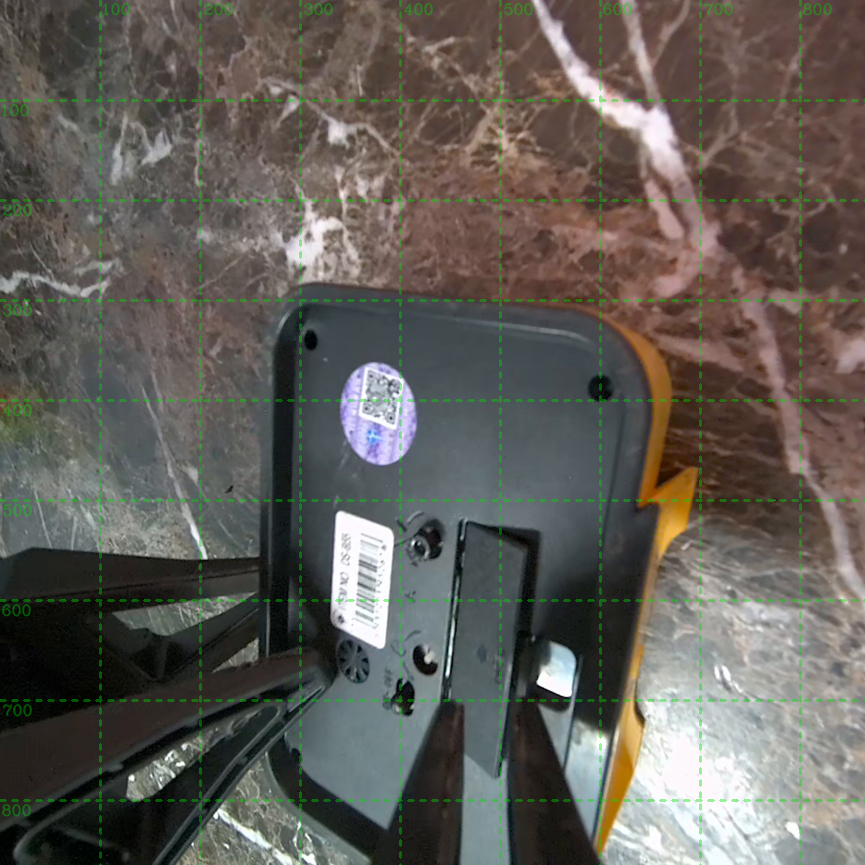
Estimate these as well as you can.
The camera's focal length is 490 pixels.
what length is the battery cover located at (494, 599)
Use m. 0.053 metres
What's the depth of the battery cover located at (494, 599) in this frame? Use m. 0.108 metres
